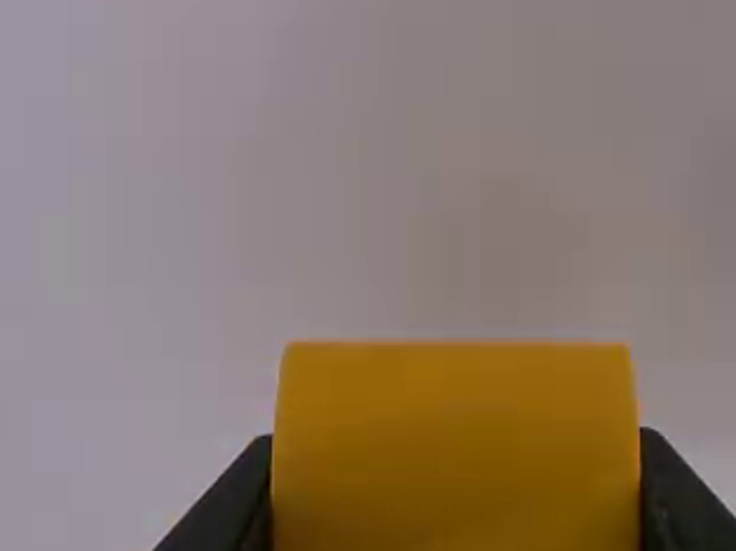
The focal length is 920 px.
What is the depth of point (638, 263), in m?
0.14
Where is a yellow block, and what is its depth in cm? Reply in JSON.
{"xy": [455, 481], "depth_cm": 7.9}
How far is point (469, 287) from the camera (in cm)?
14.4
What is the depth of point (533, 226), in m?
0.14
